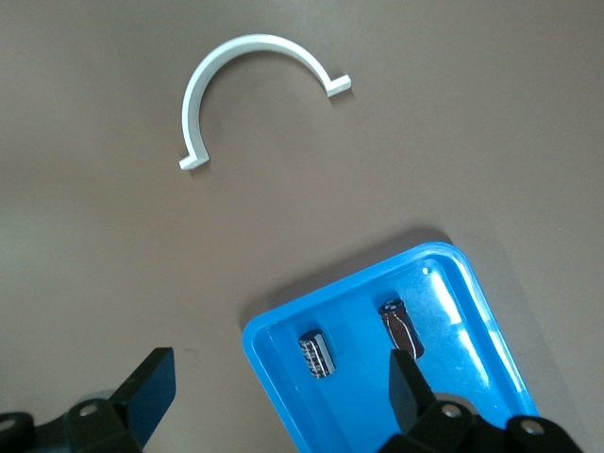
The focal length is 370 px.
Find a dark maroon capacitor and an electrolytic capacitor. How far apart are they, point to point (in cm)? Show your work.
Dark maroon capacitor: at (399, 326), depth ≈ 38.9 cm
Electrolytic capacitor: at (313, 344), depth ≈ 40.5 cm
Difference in the image plane ≈ 9.4 cm
Depth difference = 40.5 - 38.9 = 1.6 cm
Distance = √(difference in the image plane² + depth difference²) = √(9.4² + 1.6²) = 9.5 cm
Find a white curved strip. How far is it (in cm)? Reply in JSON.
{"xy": [250, 42], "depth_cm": 36.2}
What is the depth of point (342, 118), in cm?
38.6
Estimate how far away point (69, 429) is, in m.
0.097
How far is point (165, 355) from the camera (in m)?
0.142
